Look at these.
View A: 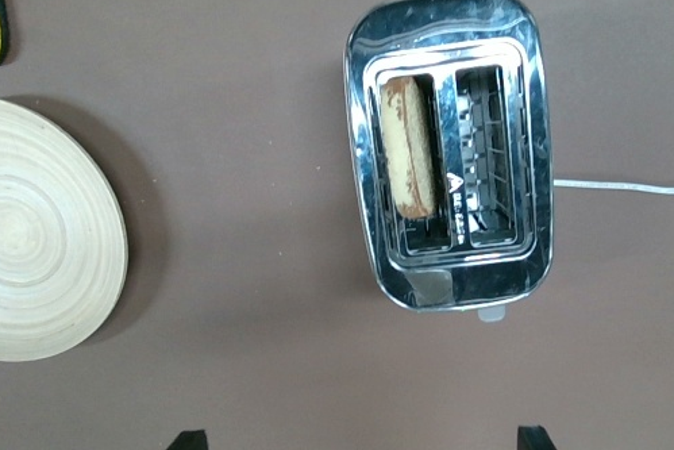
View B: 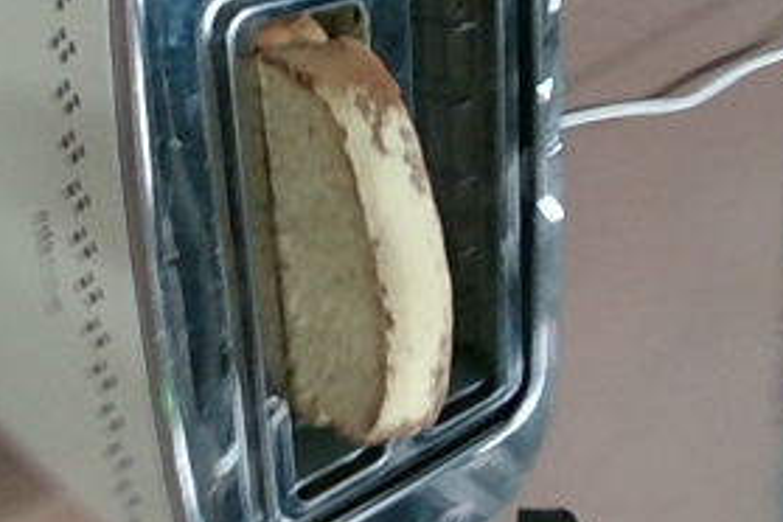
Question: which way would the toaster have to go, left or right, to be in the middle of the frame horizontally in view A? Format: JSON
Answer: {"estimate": "left"}

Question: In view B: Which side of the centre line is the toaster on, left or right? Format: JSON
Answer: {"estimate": "left"}

